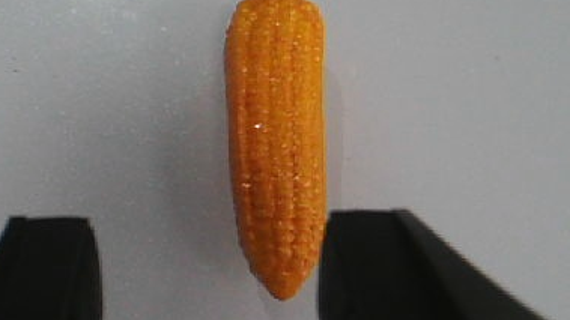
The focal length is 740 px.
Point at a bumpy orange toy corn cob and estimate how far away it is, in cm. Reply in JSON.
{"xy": [275, 147], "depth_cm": 31.0}
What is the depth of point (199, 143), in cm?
35.7
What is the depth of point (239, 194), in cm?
31.2
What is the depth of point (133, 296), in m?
0.332
